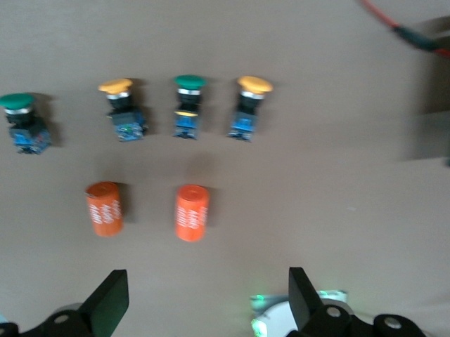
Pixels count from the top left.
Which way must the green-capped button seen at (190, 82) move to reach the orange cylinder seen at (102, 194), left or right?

left

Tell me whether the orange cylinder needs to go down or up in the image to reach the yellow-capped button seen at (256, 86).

up

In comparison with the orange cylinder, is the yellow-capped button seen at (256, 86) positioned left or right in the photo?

right

